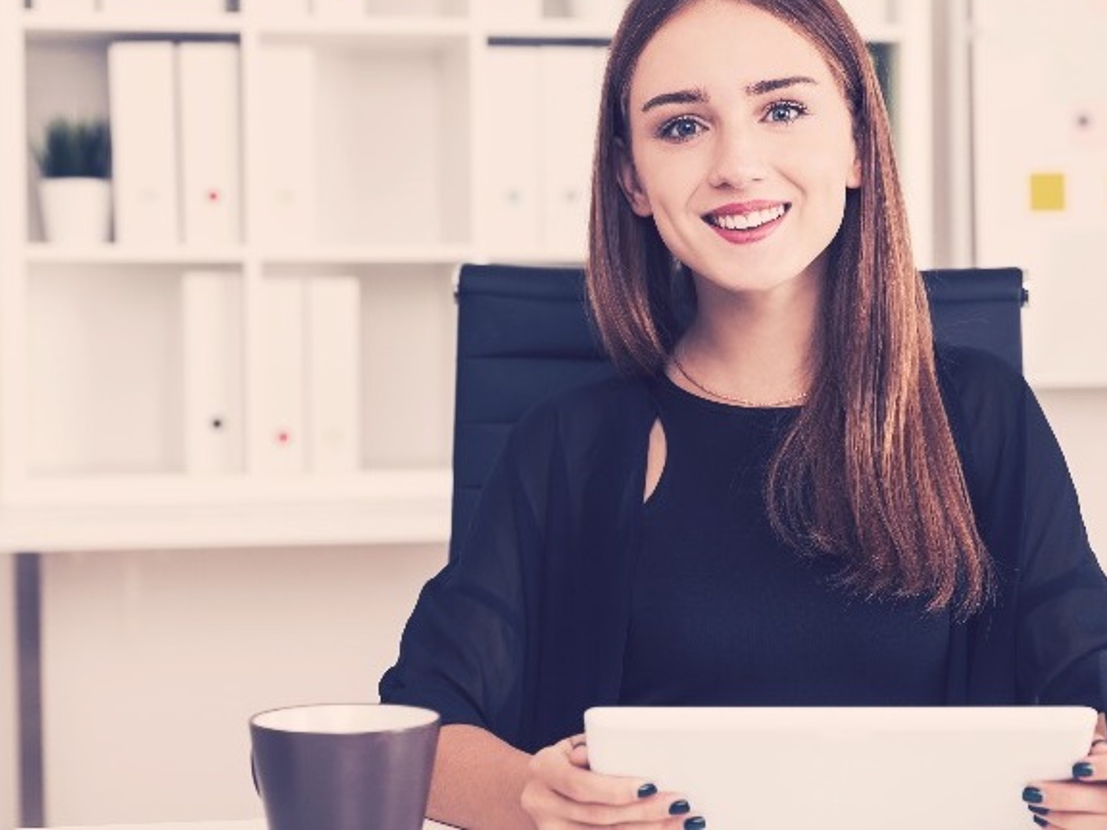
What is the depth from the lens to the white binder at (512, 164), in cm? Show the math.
Edge pixels: (506, 48), (509, 257)
Physical size across the line of sight ~ 33.2 cm
Size in pixels = sqrt((509 - 506)**2 + (257 - 48)**2) = 209 px
Focal length ~ 1710 px
Depth = focal length * physical size / size in pixels = 1710 * 33.2 / 209 = 271.6 cm
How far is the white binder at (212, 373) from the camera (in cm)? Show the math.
Edge pixels: (211, 270), (215, 475)
Physical size across the line of sight ~ 32.1 cm
Size in pixels = sqrt((215 - 211)**2 + (475 - 270)**2) = 205 px
Depth = focal length * physical size / size in pixels = 1710 * 32.1 / 205 = 267.8 cm
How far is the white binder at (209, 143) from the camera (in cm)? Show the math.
Edge pixels: (208, 43), (211, 244)
Physical size across the line of sight ~ 31.3 cm
Size in pixels = sqrt((211 - 208)**2 + (244 - 43)**2) = 201 px
Depth = focal length * physical size / size in pixels = 1710 * 31.3 / 201 = 266.3 cm
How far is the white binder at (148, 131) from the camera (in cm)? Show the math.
Edge pixels: (140, 42), (146, 245)
Physical size across the line of sight ~ 31.5 cm
Size in pixels = sqrt((146 - 140)**2 + (245 - 42)**2) = 203 px
Depth = focal length * physical size / size in pixels = 1710 * 31.5 / 203 = 265.3 cm
